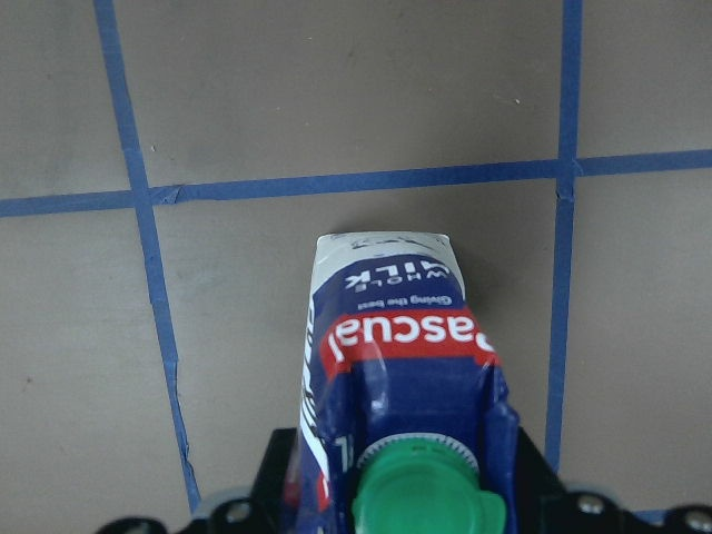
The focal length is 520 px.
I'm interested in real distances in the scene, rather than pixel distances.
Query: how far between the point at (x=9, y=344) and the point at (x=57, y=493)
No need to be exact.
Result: Around 11 cm.
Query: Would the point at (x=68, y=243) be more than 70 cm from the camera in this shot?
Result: No.
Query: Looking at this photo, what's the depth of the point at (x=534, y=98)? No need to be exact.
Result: Around 27 cm.
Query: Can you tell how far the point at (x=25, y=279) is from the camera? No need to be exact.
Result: Around 30 cm.
